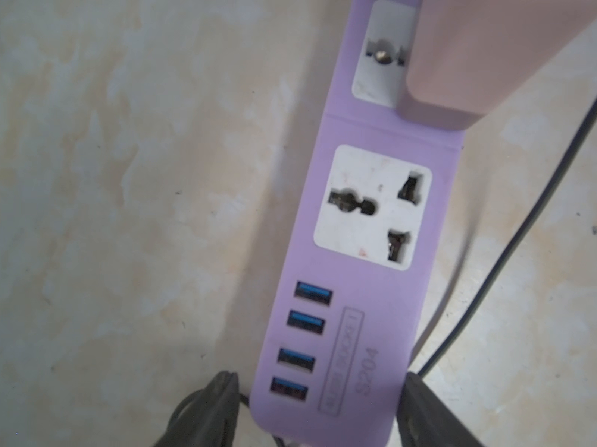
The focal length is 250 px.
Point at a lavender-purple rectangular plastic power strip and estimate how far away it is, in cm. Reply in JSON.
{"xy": [345, 413], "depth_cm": 8.1}
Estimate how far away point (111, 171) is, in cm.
10.8
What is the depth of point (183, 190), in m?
0.107
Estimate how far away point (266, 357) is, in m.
0.082
